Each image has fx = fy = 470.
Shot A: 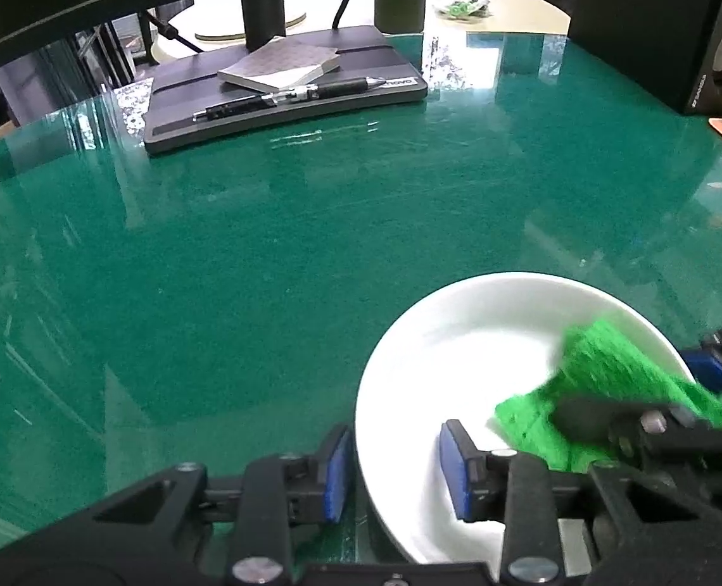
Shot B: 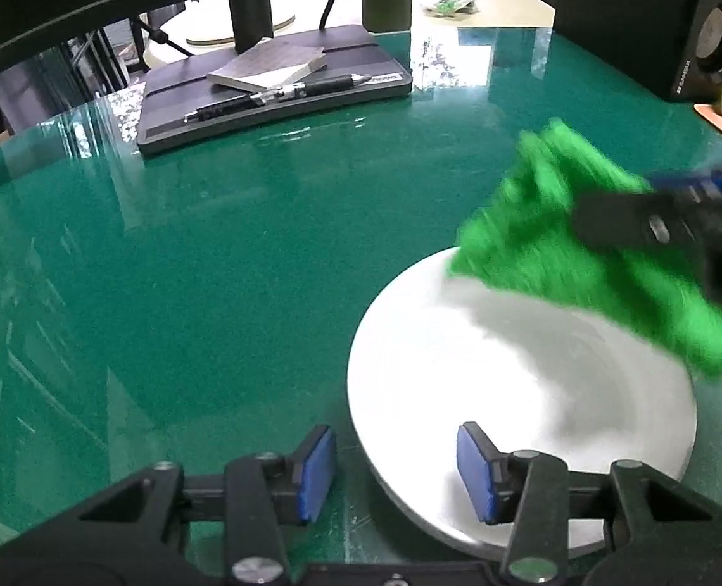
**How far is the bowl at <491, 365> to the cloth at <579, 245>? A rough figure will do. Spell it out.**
Five centimetres

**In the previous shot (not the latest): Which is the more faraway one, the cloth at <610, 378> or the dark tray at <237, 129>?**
The dark tray

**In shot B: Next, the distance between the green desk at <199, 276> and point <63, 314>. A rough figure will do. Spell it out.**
Nine centimetres

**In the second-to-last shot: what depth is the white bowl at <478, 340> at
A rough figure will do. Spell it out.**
Sixteen centimetres

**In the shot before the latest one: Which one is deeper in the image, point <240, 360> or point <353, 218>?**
Point <353, 218>

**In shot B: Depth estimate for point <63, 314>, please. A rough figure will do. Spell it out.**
Twenty-three centimetres

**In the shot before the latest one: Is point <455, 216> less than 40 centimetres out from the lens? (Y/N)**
Y

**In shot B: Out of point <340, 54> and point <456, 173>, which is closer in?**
Point <456, 173>

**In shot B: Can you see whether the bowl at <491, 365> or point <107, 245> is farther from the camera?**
Point <107, 245>

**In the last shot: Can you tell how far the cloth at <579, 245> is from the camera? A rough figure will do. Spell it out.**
Fourteen centimetres

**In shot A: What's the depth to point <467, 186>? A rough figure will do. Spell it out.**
Twenty-eight centimetres

